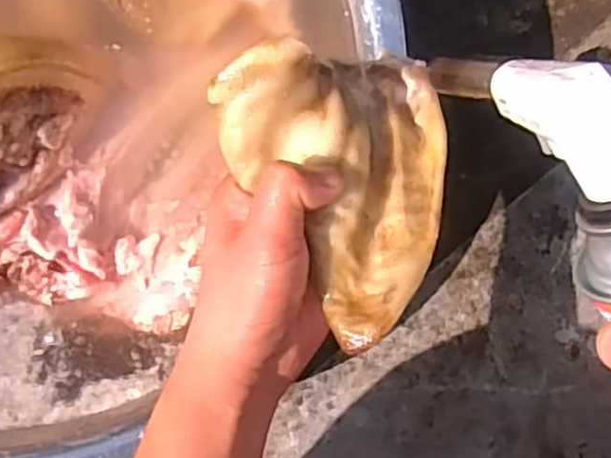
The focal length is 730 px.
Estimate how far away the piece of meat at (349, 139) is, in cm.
35.7
